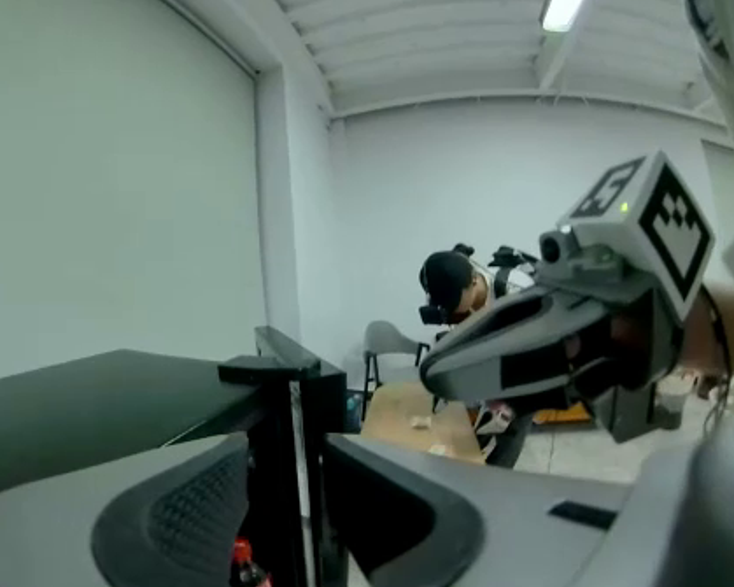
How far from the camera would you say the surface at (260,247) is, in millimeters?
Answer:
about 1493 mm
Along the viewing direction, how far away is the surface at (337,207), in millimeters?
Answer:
about 2431 mm
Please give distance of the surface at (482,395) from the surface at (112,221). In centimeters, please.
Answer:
about 101 cm
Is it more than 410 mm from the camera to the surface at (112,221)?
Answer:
yes
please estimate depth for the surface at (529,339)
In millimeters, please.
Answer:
about 133 mm
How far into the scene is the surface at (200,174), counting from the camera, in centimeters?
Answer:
about 100 cm
